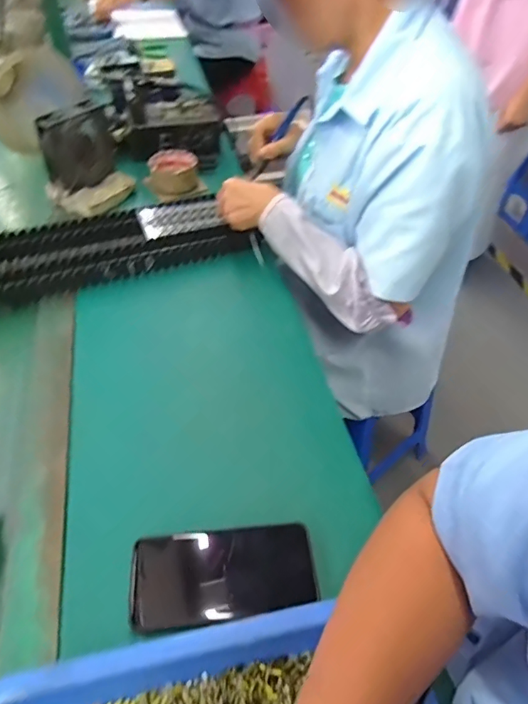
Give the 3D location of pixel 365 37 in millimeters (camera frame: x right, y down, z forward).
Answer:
(123, -381, 578)

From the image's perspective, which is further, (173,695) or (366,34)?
(366,34)

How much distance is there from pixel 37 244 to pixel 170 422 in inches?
15.99

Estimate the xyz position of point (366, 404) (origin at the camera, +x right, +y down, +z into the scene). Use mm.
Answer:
(185, 94, 857)

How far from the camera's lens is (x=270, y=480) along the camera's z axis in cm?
49.3

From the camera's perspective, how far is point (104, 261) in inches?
27.17

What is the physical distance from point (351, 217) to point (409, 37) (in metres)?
0.202

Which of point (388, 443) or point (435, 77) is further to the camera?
point (388, 443)

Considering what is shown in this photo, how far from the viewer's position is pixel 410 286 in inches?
23.41

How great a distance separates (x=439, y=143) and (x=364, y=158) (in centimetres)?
8.8

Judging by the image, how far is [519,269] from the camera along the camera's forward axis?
1.795 meters

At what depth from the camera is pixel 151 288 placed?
693mm

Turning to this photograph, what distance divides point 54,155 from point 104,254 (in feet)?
0.647

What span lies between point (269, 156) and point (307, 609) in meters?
0.672

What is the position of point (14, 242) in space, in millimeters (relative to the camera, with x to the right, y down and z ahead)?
(-372, -163, 712)

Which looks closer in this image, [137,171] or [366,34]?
[366,34]

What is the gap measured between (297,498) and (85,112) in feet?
2.327

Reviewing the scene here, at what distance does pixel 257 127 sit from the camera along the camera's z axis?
78.0 cm

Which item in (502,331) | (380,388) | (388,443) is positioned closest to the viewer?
(380,388)

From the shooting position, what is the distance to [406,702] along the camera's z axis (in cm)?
30.3

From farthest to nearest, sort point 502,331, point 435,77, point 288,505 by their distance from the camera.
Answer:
point 502,331
point 435,77
point 288,505

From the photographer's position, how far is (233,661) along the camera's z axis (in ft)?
1.255

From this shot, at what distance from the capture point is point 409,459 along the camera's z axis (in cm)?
126.4
